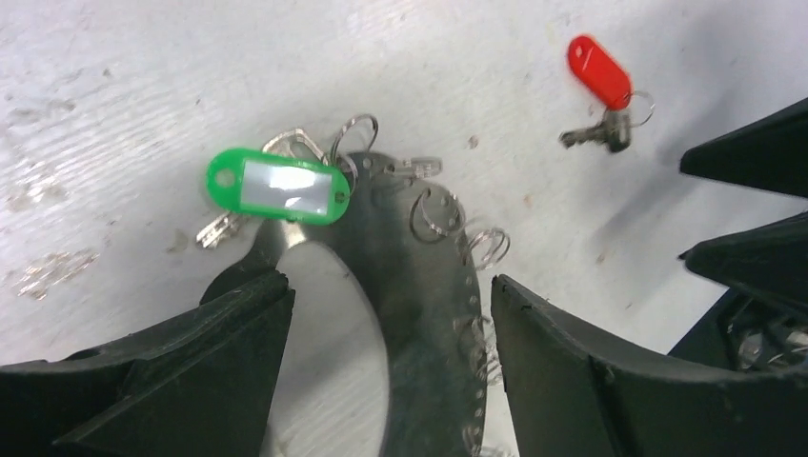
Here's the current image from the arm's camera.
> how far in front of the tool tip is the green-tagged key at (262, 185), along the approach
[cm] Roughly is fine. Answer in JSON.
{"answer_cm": 2}
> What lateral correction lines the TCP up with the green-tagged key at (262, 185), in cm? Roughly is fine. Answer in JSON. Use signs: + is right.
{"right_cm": -4}
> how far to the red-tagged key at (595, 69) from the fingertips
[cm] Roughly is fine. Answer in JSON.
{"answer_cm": 16}
